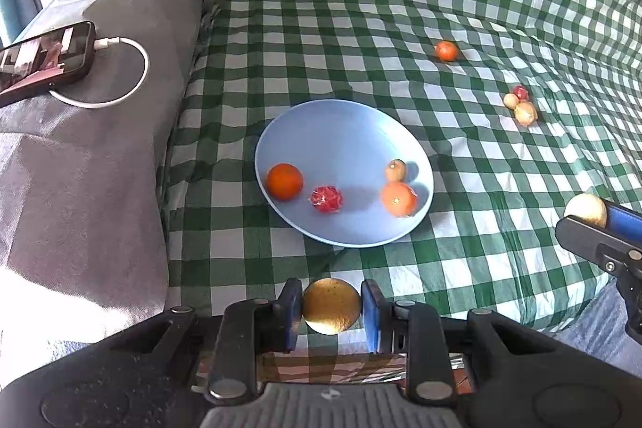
To push the green-and-white checked cloth near (485, 5) off the nearer of the photo's left and right edges, which side of it do I poke, left or right?
left
Is the claim 'the green-and-white checked cloth near (485, 5) is not on the left side of the photo' correct?
yes
